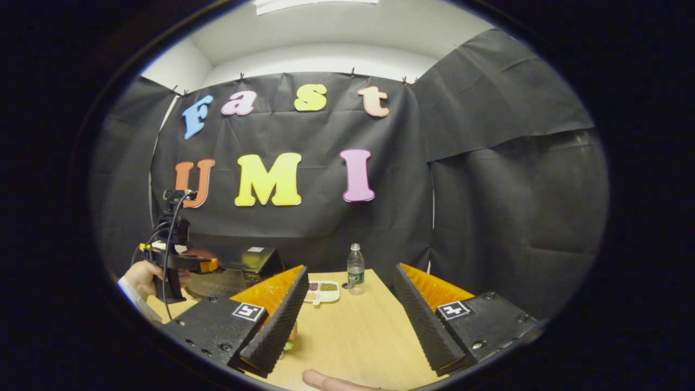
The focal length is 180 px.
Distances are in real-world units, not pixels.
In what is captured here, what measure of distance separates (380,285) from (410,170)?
0.714 metres

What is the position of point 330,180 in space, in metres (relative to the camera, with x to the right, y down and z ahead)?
(-0.092, -0.106, 0.888)

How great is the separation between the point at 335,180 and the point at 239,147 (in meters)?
0.591

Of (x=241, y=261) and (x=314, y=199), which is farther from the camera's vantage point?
(x=314, y=199)

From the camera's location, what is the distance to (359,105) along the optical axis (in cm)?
97.2

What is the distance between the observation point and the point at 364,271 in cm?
56.7

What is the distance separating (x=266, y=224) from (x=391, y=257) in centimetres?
69.5

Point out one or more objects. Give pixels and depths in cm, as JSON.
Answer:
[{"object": "white divided tray", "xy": [323, 291], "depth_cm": 54.8}, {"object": "oven", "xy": [245, 266], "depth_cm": 39.1}]

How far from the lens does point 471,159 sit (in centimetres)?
66.0

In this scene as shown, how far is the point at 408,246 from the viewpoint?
3.064 ft

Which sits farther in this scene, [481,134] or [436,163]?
[436,163]

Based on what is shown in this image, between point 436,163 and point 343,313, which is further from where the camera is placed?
point 436,163

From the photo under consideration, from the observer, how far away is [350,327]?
1.166 ft

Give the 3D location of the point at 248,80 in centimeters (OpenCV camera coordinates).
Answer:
(-72.6, -97.0, 81.7)

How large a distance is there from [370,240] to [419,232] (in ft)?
1.012

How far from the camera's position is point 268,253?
515 mm

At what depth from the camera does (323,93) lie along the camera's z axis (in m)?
0.942

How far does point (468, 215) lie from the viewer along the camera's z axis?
68.9 centimetres
